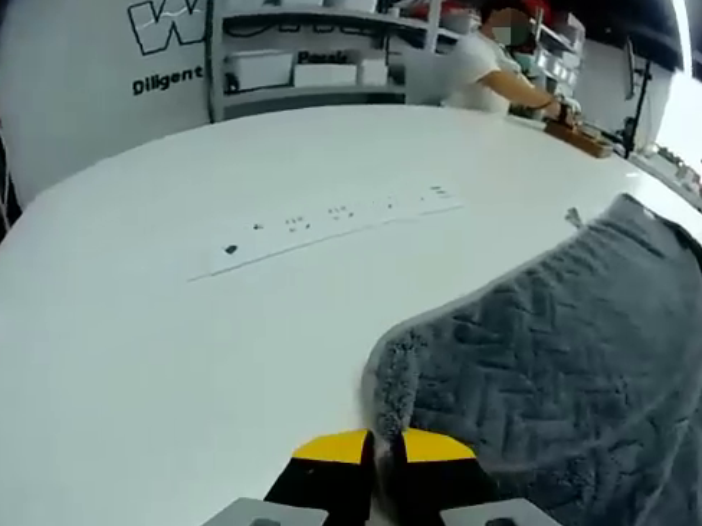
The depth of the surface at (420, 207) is 30 cm.
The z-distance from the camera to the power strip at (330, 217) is 27 cm.
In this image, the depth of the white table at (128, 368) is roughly 14 cm.
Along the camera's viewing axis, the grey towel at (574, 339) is 15 cm out.
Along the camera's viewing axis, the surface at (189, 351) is 16 cm out.
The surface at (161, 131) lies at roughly 182 cm from the camera.
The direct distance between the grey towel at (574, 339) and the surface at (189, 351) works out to 23 cm.
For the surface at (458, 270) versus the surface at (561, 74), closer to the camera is the surface at (458, 270).
